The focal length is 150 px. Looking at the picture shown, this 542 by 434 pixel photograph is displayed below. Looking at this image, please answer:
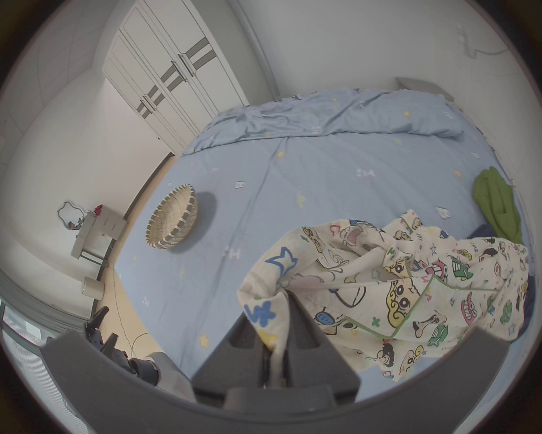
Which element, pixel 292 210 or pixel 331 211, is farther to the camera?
pixel 292 210

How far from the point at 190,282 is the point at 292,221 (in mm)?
343

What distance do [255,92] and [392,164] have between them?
1250 mm

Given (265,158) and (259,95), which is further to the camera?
(259,95)

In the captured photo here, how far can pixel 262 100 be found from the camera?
1124mm

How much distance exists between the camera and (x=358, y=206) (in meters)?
0.318

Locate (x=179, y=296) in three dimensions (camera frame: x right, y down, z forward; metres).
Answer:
(-0.273, 0.237, 0.364)

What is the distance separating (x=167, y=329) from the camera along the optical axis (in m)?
0.316

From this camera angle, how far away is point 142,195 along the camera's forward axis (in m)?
2.597

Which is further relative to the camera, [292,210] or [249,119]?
[249,119]

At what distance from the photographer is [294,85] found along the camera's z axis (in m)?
1.124

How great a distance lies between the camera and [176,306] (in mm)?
348

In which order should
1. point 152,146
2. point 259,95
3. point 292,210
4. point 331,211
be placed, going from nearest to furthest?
point 331,211 < point 292,210 < point 259,95 < point 152,146

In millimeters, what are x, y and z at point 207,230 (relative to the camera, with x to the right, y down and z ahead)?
(-206, 42, 454)

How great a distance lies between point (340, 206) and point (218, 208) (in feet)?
1.251

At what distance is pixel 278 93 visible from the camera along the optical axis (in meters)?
1.241

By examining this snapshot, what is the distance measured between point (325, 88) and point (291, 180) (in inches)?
52.98

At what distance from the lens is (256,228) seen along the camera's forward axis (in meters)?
0.390

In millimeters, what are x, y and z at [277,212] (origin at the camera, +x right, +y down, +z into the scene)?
(17, -14, 394)

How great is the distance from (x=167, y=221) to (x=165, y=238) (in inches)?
8.60

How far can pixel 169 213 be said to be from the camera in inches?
22.66

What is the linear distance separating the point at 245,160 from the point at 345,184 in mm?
414

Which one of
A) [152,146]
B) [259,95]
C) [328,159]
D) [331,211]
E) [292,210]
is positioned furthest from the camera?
[152,146]
